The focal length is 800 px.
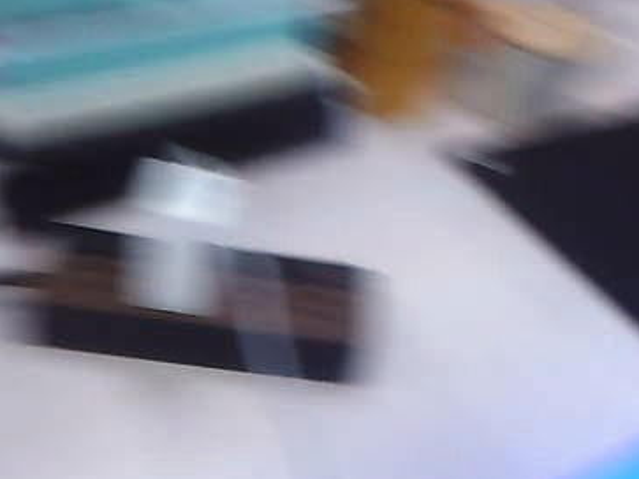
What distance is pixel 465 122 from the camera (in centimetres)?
72.1

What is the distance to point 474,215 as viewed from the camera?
612mm

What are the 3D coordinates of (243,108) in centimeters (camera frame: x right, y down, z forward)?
(-5.5, -9.6, 58.8)

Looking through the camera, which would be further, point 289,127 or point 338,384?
point 289,127

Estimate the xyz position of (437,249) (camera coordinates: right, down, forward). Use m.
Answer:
(0.084, 0.007, 0.573)

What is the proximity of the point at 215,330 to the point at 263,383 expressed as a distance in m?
0.043

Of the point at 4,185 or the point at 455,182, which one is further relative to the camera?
the point at 455,182

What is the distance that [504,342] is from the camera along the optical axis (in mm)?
507

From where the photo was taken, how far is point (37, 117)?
1.666ft

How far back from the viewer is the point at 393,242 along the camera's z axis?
0.570m

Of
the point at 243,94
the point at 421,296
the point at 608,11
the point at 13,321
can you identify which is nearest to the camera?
the point at 13,321

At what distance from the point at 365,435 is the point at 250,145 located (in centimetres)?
25.4

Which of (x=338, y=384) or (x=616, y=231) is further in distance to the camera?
(x=616, y=231)

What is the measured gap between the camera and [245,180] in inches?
23.66

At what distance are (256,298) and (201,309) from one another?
34 millimetres

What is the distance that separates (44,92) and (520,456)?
36.4cm

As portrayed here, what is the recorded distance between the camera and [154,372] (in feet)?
1.449

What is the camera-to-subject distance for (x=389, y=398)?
45.5cm

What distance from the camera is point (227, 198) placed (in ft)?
1.903

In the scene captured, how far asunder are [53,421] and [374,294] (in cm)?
21.7

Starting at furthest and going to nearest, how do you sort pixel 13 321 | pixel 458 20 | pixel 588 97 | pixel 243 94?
1. pixel 588 97
2. pixel 458 20
3. pixel 243 94
4. pixel 13 321

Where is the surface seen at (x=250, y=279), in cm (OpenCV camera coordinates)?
(-4.0, 2.3, 46.8)

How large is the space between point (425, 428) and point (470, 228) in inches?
7.92
